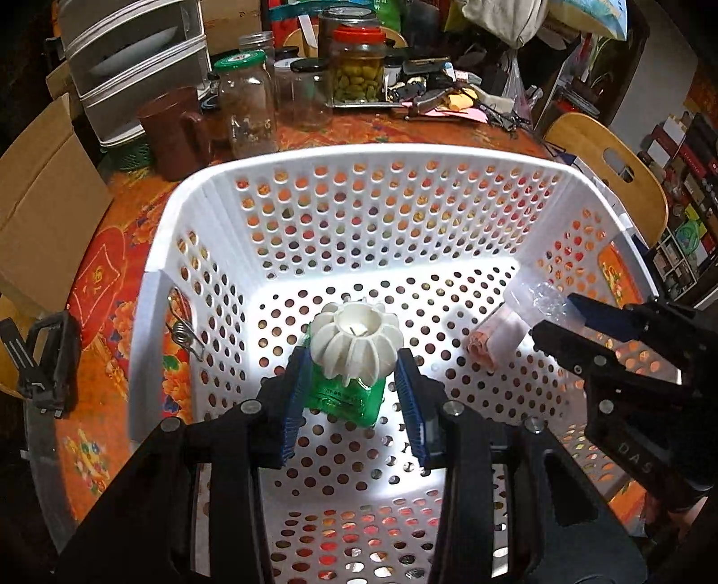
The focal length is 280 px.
How far away from the viewer does the white ribbed ball at column 357, row 344 sit? Use a full sentence.
The camera sees the white ribbed ball at column 357, row 344 at a depth of 10.6 cm.
Between the metal clip at column 182, row 335 and the white ribbed ball at column 357, row 344, what's the distance? Use a full sentence.
The segment joining the metal clip at column 182, row 335 and the white ribbed ball at column 357, row 344 has a length of 8.2 cm.
How far away from the viewer does the metal clip at column 182, row 335 sit? Use a full sentence.
The image puts the metal clip at column 182, row 335 at a depth of 11.1 cm.
What's nearer the camera in this picture, the white perforated basket at column 359, row 151 or the brown mug at column 173, row 133? Use a full sentence.
Between the white perforated basket at column 359, row 151 and the brown mug at column 173, row 133, the one more in the foreground is the white perforated basket.
Straight-line distance, the green packet at column 346, row 400 to the white perforated basket at column 359, row 151? Use a full sentence.
The direct distance between the green packet at column 346, row 400 and the white perforated basket at column 359, row 151 works out to 14.8 cm.
Tell me the distance from the viewpoint to the green packet at column 346, row 400. Use a full sentence.
The green packet at column 346, row 400 has a depth from the camera of 16.1 cm.
